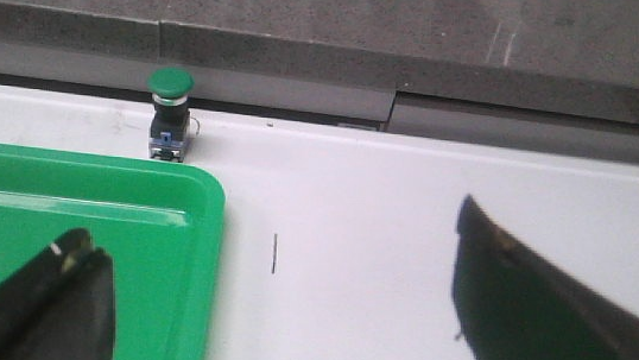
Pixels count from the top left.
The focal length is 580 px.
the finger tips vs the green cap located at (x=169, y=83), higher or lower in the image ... Lower.
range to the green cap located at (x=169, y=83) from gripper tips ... 37.8 cm.
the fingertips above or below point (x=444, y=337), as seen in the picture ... Above.
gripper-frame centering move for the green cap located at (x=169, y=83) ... Left by 8.6 cm, down by 8.1 cm.
